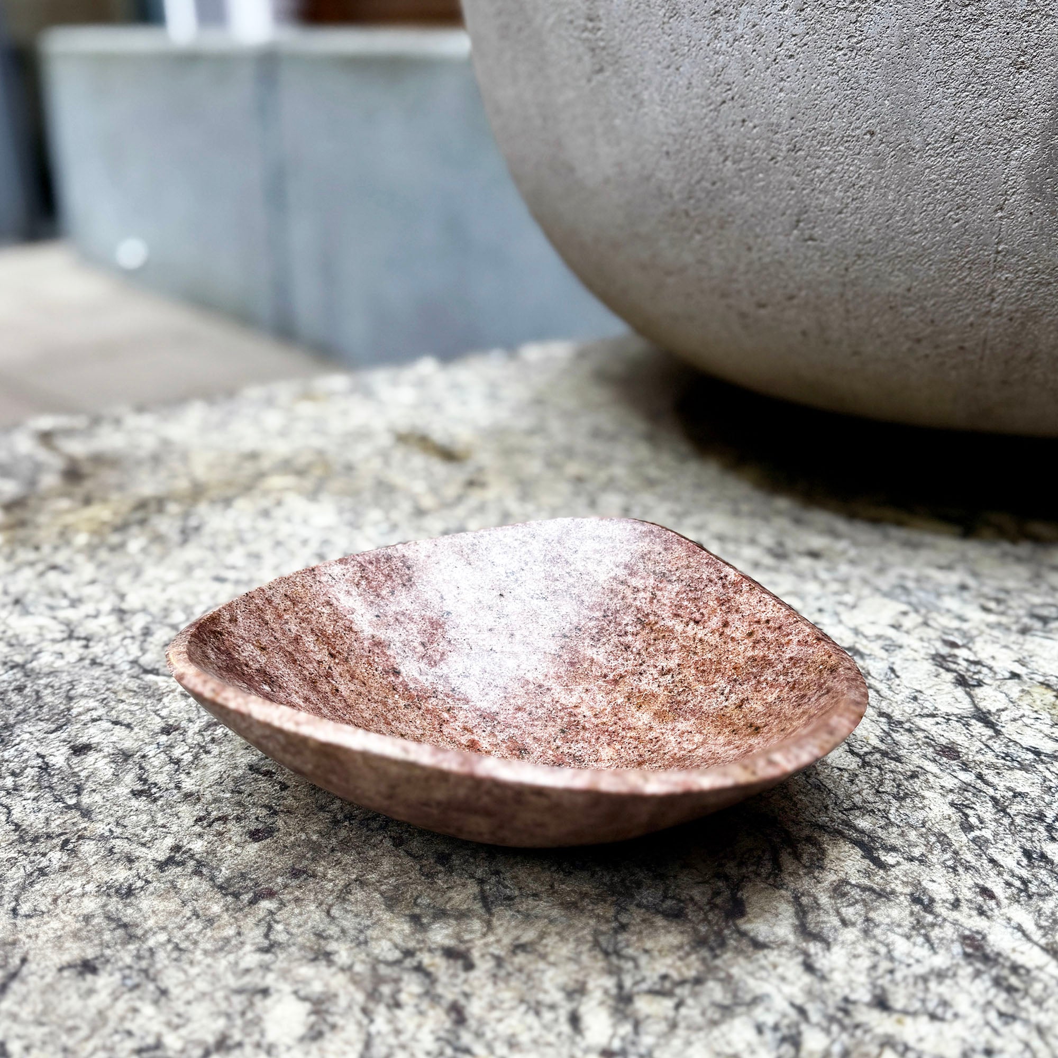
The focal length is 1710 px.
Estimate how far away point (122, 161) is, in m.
2.621
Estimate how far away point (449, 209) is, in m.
1.805
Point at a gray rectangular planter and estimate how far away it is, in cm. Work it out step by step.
Position in the image: (306, 188)
Edges: (47, 95), (619, 324)
Apparent size = √((619 − 47)² + (324 − 95)²) = 616 px
True size ≈ 75.0 cm
Depth = focal length × true size ÷ apparent size = 1710 × 75.0 ÷ 616 = 208.2 cm
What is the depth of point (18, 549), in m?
0.888
